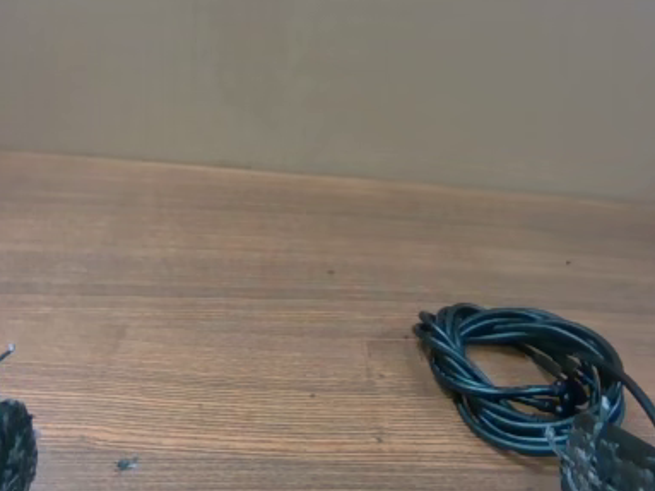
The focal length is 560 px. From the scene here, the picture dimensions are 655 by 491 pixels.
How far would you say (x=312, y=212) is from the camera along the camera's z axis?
0.547 metres

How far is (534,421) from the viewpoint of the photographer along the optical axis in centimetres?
31.7

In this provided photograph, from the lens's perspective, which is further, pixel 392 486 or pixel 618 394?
pixel 618 394

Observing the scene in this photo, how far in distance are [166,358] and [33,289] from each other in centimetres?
12.3

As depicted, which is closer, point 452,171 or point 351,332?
point 351,332

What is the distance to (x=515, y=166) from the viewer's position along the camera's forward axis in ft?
2.122

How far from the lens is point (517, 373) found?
37.9cm

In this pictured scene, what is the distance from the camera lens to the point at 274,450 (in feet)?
0.985

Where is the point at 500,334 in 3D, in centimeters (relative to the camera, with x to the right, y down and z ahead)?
(12.0, 6.2, 39.0)

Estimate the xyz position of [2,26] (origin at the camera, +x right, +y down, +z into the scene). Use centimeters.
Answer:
(-32.1, -21.6, 52.9)

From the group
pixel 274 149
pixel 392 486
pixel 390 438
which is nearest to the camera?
pixel 392 486

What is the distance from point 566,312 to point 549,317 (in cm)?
8.0

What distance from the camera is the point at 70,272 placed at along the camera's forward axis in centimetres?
41.3

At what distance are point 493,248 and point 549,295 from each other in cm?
7.7

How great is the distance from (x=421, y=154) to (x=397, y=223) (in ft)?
0.392

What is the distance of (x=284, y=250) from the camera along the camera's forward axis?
47.9cm

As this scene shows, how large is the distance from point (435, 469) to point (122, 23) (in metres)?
0.490

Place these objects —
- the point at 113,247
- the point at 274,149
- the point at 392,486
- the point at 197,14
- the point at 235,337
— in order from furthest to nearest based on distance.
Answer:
1. the point at 274,149
2. the point at 197,14
3. the point at 113,247
4. the point at 235,337
5. the point at 392,486

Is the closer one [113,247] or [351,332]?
[351,332]

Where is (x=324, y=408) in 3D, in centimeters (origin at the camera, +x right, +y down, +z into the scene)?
(-0.2, 9.6, 33.1)

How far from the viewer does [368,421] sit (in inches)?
12.84

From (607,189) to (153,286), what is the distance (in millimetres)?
540

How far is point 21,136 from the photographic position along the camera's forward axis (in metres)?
0.585
